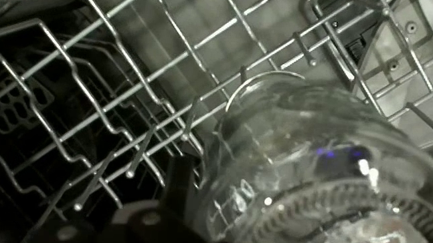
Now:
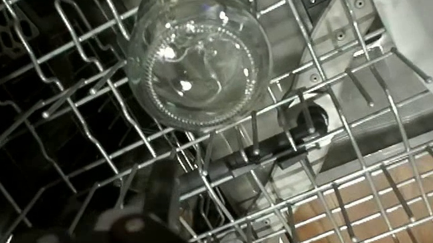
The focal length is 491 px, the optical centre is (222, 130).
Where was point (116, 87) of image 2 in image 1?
[149, 156]
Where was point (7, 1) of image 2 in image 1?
[20, 77]
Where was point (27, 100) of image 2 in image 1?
[52, 186]
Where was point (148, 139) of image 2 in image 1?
hidden
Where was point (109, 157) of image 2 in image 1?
hidden
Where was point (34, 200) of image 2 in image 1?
out of view
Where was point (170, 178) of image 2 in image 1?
on the gripper
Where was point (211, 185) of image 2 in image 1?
out of view
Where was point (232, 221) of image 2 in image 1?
out of view
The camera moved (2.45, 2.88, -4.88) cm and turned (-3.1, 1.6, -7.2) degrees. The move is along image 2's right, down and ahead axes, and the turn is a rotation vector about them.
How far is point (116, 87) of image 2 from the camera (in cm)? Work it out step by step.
Same point in image 1: (149, 156)
Lens distortion: small
Corrected for the turn = (149, 156) rotated by (3.1, -1.6, 7.2) degrees = (134, 119)
Parallax in y = 119 - 87 = 32 px
Pixels from centre = 119 - 130 = -11 px
Depth = (focal length × move down - pixels from centre × move ahead) / parallax = (491 × 2.88 - (-11) × (-4.88)) / 32 = (1414.08 - 53.68) / 32 = 1360.4 / 32 = 42.5 cm
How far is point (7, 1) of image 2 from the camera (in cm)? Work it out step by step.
Same point in image 1: (20, 77)
Lens distortion: small
Corrected for the turn = (20, 77) rotated by (3.1, -1.6, 7.2) degrees = (12, 23)
Parallax in y = 23 - 1 = 22 px
Pixels from centre = 23 - 130 = -107 px
Depth = (focal length × move down - pixels from centre × move ahead) / parallax = (491 × 2.88 - (-107) × (-4.88)) / 22 = (1414.08 - 522.16) / 22 = 891.92 / 22 = 40.5 cm
